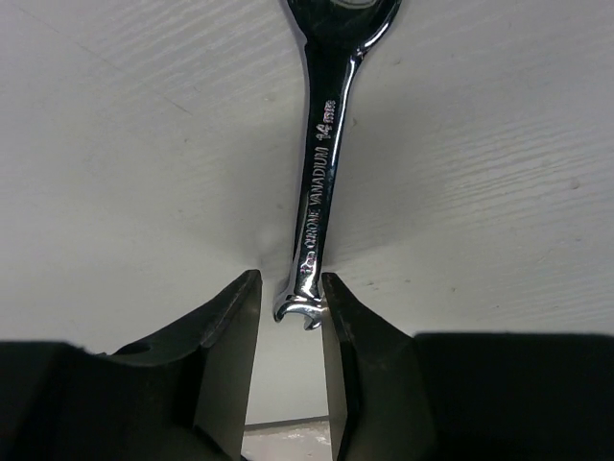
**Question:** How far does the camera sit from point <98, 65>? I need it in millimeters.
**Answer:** 102 millimeters.

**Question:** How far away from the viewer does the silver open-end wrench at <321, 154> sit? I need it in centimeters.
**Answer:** 11.6 centimeters.

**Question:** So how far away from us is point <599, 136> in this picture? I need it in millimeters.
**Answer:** Somewhere near 110 millimeters.

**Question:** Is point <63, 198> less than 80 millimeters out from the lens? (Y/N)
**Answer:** N

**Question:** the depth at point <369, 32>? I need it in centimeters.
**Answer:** Looks like 9.3 centimeters.

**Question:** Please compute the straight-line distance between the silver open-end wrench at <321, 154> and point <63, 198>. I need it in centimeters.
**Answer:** About 9.5 centimeters apart.

